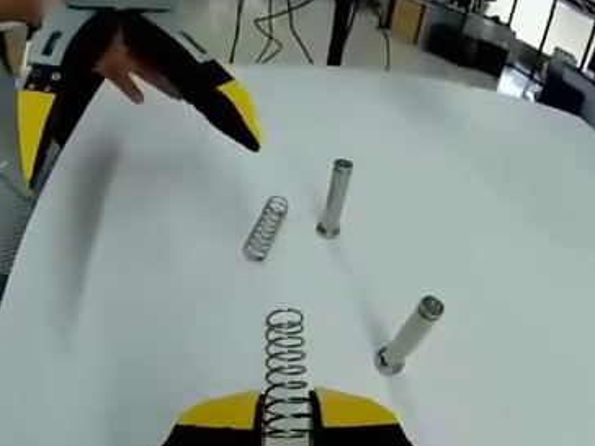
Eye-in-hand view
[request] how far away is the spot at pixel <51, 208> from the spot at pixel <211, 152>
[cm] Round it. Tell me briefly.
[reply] Roughly 15 centimetres in a straight line.
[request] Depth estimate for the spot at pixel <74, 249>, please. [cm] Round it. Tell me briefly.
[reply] 20 centimetres or so.
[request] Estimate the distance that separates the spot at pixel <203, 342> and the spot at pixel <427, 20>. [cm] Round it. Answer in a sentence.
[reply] My estimate is 514 centimetres.
